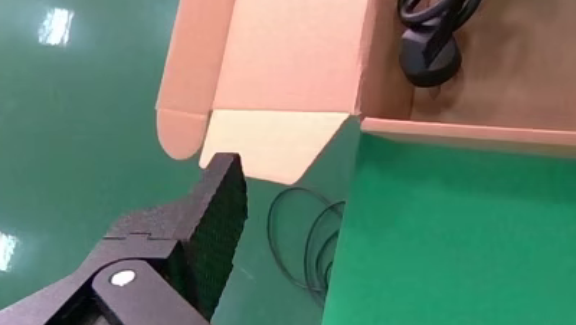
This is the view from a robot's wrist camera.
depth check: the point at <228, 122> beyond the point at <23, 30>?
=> No
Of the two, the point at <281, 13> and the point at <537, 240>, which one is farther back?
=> That would be the point at <281, 13>.
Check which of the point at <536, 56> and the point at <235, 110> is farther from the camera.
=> The point at <235, 110>, I'd say.
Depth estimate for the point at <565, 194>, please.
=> Depth: 322 mm.
